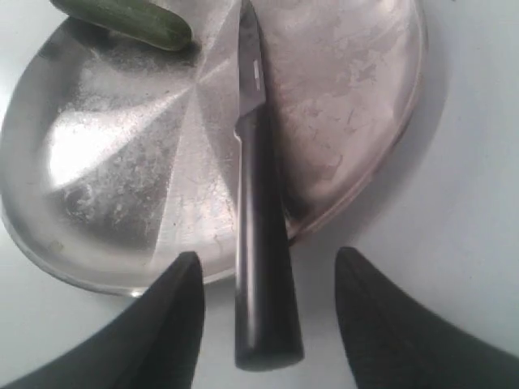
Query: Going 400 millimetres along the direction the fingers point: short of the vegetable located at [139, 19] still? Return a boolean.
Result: False
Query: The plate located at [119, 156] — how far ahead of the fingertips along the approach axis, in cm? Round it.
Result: I'd say 13 centimetres.
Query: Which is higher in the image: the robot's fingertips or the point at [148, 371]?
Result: The robot's fingertips are higher in the image.
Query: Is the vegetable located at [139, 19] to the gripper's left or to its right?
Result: Left.
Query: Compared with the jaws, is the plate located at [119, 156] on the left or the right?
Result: Pretty sure it's left.
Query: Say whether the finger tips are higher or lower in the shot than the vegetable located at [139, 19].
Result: The finger tips are lower in the shot.
